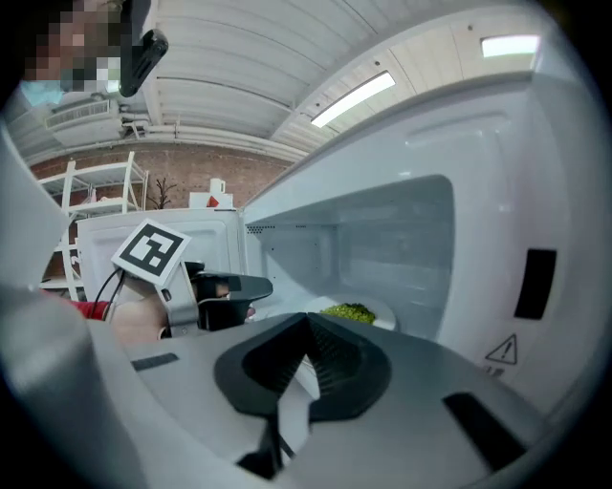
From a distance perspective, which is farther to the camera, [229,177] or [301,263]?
[229,177]

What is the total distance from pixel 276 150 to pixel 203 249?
2.574 metres

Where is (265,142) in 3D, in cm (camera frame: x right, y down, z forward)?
(-63.9, -154.0, 195.9)

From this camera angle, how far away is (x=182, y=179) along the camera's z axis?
1642 mm

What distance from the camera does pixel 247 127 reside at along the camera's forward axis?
1936 mm

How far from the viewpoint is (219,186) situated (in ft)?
5.185

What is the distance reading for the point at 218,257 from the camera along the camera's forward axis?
0.724ft

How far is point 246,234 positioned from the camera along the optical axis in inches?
9.30

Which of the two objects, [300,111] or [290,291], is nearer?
[290,291]

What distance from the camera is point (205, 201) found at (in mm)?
1390

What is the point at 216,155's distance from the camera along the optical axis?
1901mm

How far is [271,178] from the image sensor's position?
248.7 centimetres

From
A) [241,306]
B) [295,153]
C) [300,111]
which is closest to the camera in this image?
[241,306]

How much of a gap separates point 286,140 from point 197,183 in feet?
5.720

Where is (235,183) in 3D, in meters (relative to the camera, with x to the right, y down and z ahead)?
(-1.152, -0.938, 2.134)

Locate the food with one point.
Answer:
(349, 312)

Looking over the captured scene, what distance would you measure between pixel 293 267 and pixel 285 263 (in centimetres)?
2.4

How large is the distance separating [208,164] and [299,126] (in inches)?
62.30
